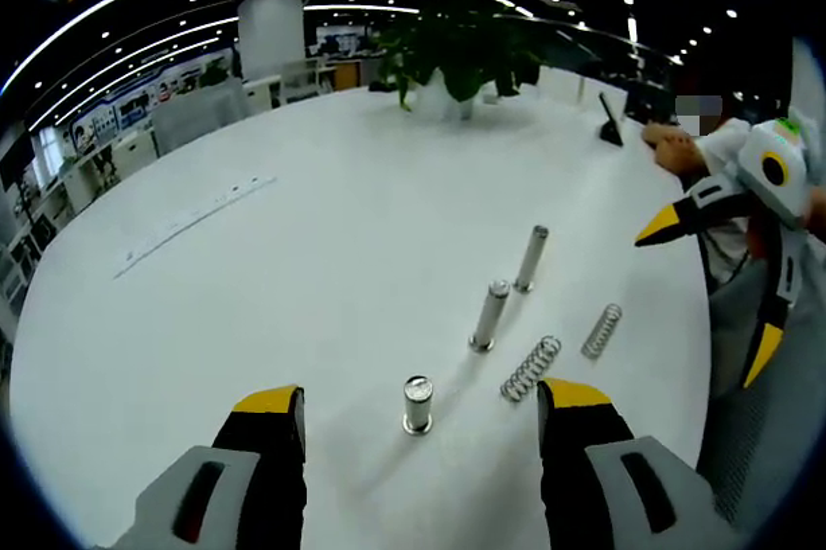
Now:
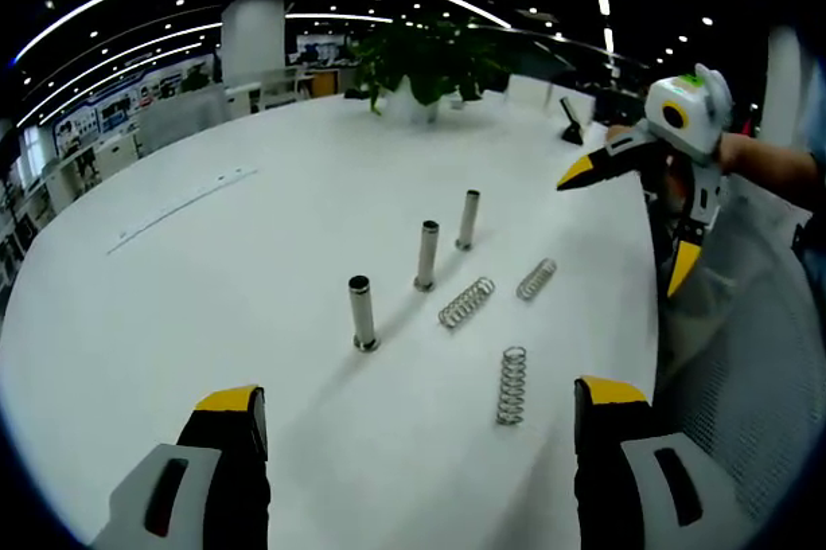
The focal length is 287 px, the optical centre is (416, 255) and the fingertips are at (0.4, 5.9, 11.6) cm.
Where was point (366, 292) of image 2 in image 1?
[425, 402]
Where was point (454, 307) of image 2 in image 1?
[518, 378]
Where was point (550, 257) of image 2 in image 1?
[615, 302]
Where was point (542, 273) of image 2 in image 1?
[608, 323]
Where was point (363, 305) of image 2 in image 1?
[420, 410]
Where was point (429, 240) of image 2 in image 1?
[495, 303]
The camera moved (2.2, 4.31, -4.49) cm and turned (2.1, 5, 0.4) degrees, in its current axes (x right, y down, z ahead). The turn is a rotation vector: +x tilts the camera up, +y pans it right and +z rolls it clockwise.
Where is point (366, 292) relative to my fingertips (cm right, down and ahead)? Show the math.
Same point in image 1: (425, 402)
Lens distortion: too large to triangulate
Depth: about 14.9 cm
Right of the camera = (x - centre x) * depth / focal length = (366 - 416) * 14.9 / 287 = -2.6 cm
Down from the camera = (y - centre y) * depth / focal length = (292 - 255) * 14.9 / 287 = 1.9 cm
From the fingertips = (right, down, depth) - fingertips = (-2.6, 1.9, 14.9) - (0.4, 5.9, 11.6) = (-3.0, -4.0, 3.3) cm
Would the fingertips close on that exact spot? no
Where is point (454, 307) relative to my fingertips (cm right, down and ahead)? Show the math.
Same point in image 1: (518, 378)
Lens distortion: too large to triangulate
Depth: about 20.5 cm
Right of the camera = (x - centre x) * depth / focal length = (454 - 416) * 20.5 / 287 = 2.7 cm
Down from the camera = (y - centre y) * depth / focal length = (307 - 255) * 20.5 / 287 = 3.7 cm
From the fingertips = (right, down, depth) - fingertips = (2.7, 3.7, 20.5) - (0.4, 5.9, 11.6) = (2.3, -2.2, 8.9) cm
Would the fingertips close on that exact spot? no
